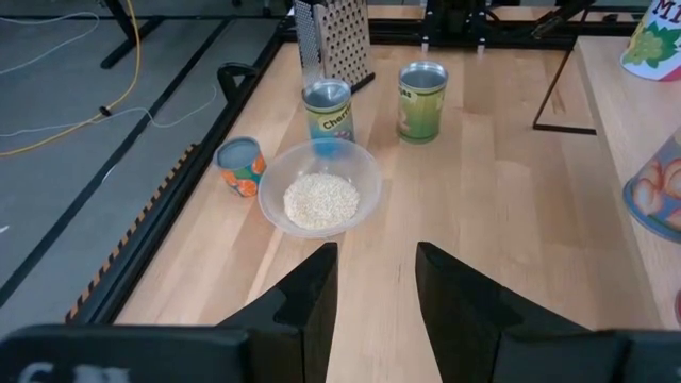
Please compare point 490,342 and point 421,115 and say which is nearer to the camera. point 490,342
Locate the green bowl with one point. not visible
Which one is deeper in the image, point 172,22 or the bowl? point 172,22
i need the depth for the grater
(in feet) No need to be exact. 2
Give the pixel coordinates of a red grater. not in view
